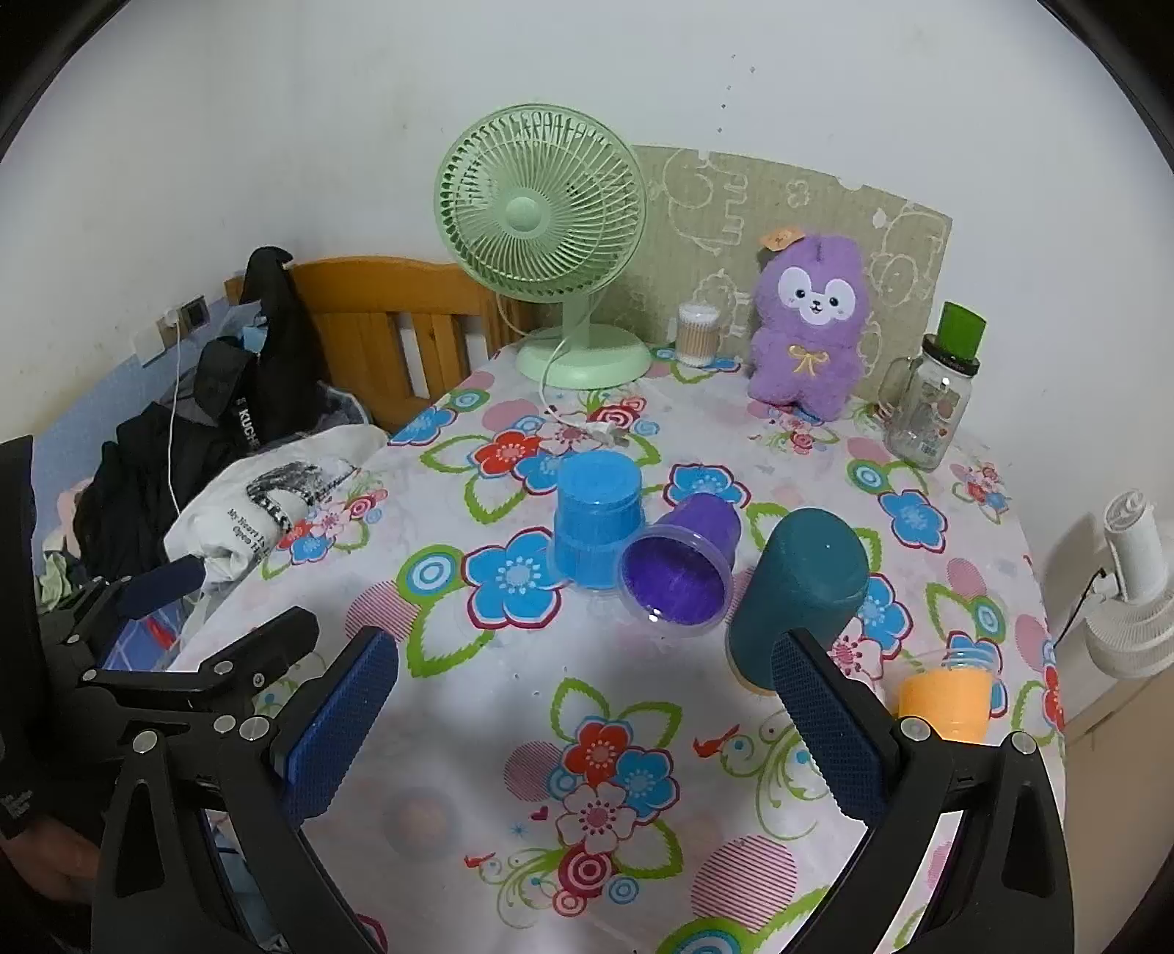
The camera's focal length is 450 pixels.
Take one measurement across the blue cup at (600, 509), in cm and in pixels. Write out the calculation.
True span ≈ 9.3 cm
Edges: (596, 589), (603, 450)
Apparent span = √((603 − 596)² + (589 − 450)²) = 139 px
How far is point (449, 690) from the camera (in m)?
0.26
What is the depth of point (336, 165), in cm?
57.2
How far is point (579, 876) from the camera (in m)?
0.17
